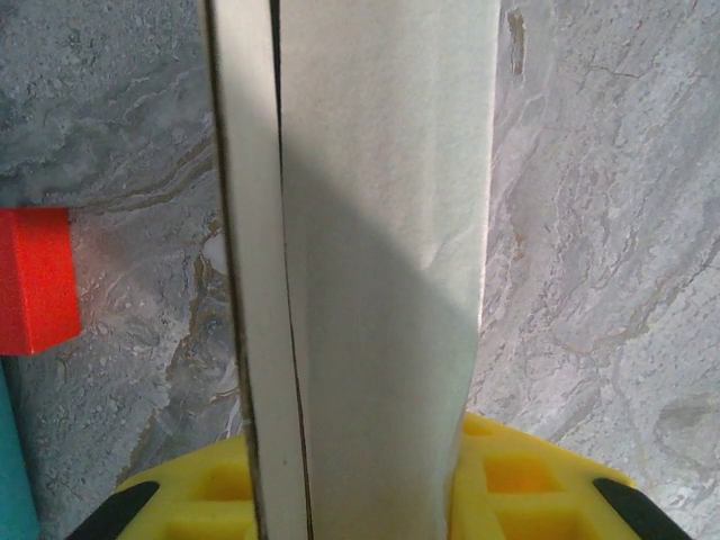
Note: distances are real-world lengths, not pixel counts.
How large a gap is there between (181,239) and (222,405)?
80mm

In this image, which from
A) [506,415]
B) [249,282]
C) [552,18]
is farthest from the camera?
[506,415]

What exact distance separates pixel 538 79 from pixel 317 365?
16.2 cm

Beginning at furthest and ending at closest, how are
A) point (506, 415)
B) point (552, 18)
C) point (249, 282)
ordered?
1. point (506, 415)
2. point (552, 18)
3. point (249, 282)

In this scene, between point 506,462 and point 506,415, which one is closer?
point 506,462

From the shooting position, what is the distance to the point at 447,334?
0.198 feet

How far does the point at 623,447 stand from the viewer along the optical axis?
7.69 inches

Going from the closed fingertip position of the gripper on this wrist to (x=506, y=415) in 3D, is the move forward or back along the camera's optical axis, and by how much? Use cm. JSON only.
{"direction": "forward", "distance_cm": 10.4}

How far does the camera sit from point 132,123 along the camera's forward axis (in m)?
0.190

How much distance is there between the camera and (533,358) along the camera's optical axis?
7.57 inches

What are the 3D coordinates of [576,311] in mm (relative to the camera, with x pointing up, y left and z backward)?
(-17, -90, -187)

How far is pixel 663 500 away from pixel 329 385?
8.40 inches

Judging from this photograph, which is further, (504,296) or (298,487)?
(504,296)

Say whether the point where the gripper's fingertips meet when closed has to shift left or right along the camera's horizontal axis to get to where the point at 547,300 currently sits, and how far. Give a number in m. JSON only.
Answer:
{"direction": "right", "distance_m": 0.076}

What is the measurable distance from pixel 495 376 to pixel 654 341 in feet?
0.224

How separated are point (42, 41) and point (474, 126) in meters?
0.217

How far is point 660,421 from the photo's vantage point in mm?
192

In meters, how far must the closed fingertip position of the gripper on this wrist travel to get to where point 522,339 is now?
0.119

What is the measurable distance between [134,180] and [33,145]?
0.049 metres

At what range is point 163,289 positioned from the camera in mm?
201

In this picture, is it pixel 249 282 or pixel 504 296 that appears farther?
pixel 504 296

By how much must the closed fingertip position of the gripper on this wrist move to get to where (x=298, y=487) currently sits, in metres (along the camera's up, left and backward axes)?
(0.003, 0.011, 0.027)

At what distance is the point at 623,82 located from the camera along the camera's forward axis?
0.563ft

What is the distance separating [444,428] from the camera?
63mm

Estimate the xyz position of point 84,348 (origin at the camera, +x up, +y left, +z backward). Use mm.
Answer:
(-37, 134, -209)

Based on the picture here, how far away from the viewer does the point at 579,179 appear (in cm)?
17.9

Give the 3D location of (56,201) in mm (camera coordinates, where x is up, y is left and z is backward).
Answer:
(31, 141, -199)
